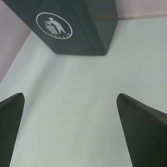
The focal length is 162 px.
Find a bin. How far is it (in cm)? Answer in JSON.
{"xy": [78, 23], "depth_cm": 49.3}
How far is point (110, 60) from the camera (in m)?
0.609
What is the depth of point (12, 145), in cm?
12.1
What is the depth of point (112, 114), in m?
0.503
